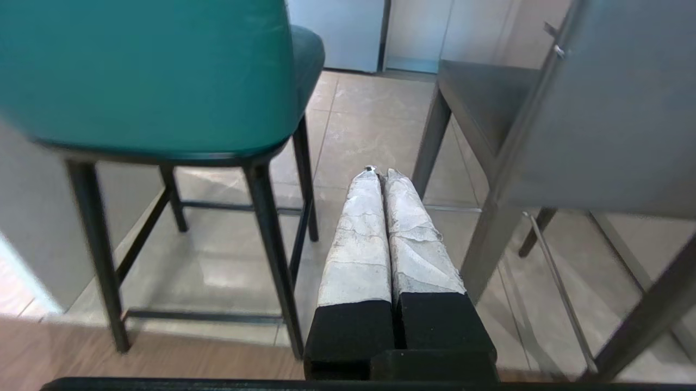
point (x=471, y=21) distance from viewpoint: 193 centimetres
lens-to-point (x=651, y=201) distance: 42 centimetres
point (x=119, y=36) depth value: 32 centimetres
